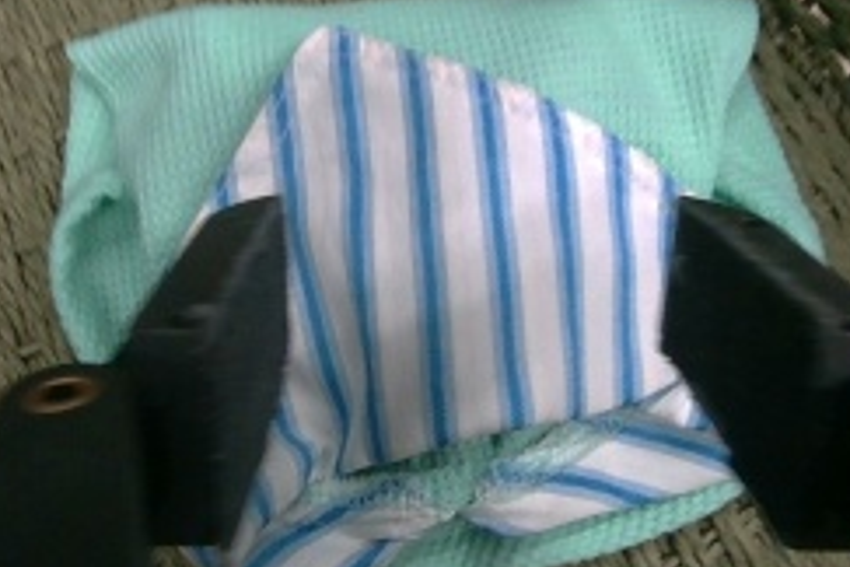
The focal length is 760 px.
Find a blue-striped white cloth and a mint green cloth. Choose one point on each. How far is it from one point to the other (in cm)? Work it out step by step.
Blue-striped white cloth: at (480, 215), depth: about 14.9 cm
Mint green cloth: at (638, 50), depth: about 17.3 cm
Difference across the image: about 5.4 cm
Depth difference = 17.3 - 14.9 = 2.4 cm
Distance = sqrt(difference across the image^2 + depth difference^2) = sqrt(5.4^2 + 2.4^2) = 5.9 cm
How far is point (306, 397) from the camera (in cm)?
15.0
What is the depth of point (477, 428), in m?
0.147
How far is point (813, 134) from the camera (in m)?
0.201
